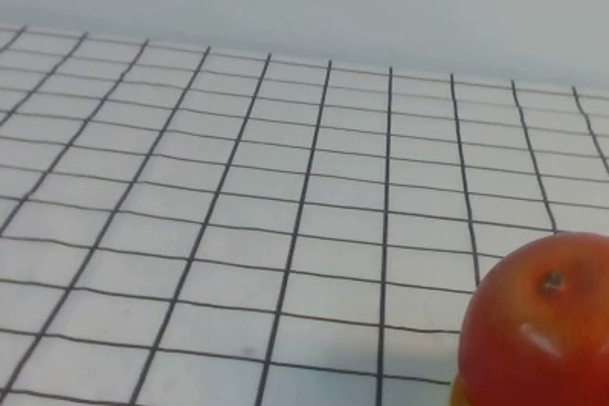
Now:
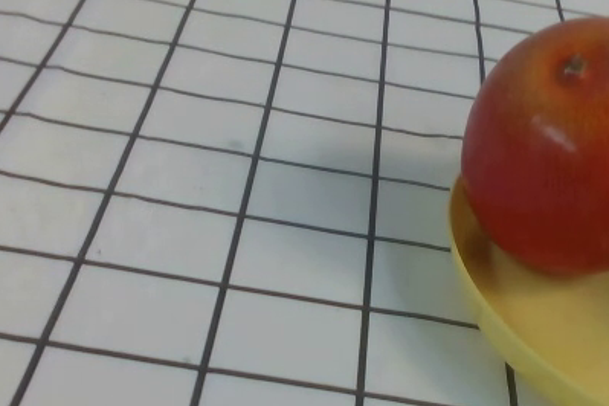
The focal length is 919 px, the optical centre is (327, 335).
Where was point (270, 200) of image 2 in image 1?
[282, 404]
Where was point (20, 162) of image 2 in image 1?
[49, 382]
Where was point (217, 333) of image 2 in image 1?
out of view
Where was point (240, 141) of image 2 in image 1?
[252, 347]
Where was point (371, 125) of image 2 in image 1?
[375, 325]
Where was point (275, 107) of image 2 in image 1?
[284, 312]
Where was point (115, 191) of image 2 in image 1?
[136, 404]
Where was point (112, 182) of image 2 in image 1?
[133, 395]
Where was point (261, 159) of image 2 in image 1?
[272, 364]
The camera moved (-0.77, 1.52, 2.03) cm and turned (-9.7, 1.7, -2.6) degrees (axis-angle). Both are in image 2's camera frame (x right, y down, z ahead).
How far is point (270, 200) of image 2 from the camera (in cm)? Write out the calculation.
Same point in image 1: (282, 404)
Lens distortion: small
Without the rotation = (282, 404) rotated by (9.7, -1.7, 2.6) degrees = (255, 245)
Disparity in y = 245 − 200 = 45 px
Pixels from centre = 245 − 335 = -90 px
Depth = (focal length × move down − pixels from centre × move ahead) / disparity = (919 × 1.52 − (-90) × 2.03) / 45 = (1396.88 − (-182.7)) / 45 = 1579.58 / 45 = 35.1 cm
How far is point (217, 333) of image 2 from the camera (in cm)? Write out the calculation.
Same point in image 1: out of view, so can't triangulate
Depth ≈ 29.2 cm
